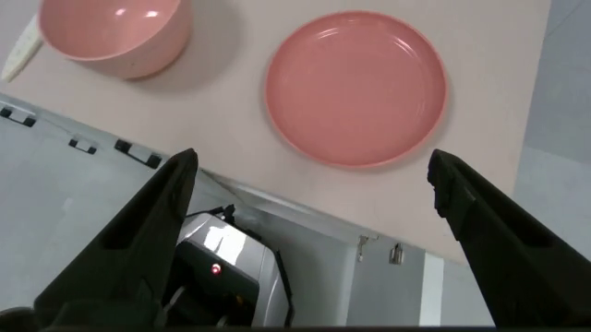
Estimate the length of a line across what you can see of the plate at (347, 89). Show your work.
Real span ≈ 17.5 cm
Opposite edges: (264, 89), (447, 89)
Span in pixels = 447 - 264 = 183 px
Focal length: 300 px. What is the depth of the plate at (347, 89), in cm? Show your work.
Depth = focal length · real span / span in pixels = 300 · 17.5 / 183 = 28.7 cm
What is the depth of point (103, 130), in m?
0.33
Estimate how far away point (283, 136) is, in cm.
29.2
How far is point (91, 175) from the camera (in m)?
1.21
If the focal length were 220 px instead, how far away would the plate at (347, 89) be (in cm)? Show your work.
Depth = focal length · real span / span in pixels = 220 · 17.5 / 183 = 21.0 cm
